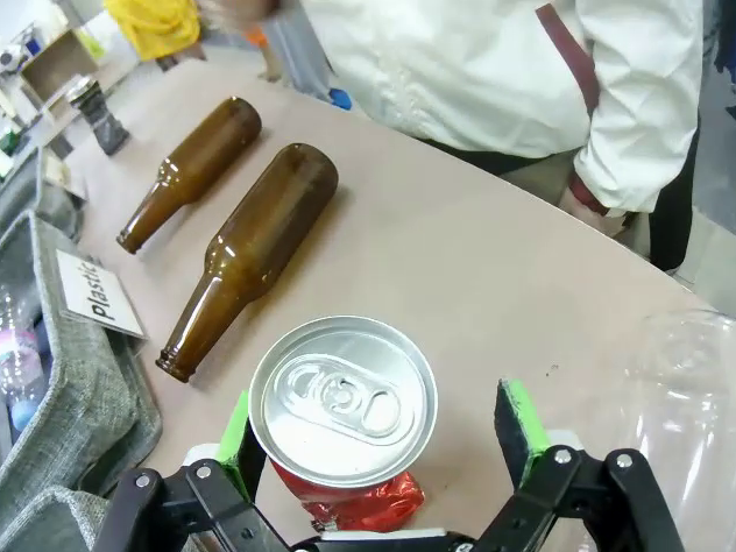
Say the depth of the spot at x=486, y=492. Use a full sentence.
Measured from the camera, the spot at x=486, y=492 is 18.5 cm away.
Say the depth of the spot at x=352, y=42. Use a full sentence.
Measured from the camera, the spot at x=352, y=42 is 37.2 cm away.
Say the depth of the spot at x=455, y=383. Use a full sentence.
Measured from the camera, the spot at x=455, y=383 is 22.3 cm away.
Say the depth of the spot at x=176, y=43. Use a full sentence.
Measured from the camera, the spot at x=176, y=43 is 186.0 cm away.
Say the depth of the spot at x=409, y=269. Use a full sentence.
Measured from the camera, the spot at x=409, y=269 is 27.8 cm away.
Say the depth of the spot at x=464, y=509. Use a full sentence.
Measured from the camera, the spot at x=464, y=509 is 18.3 cm away.
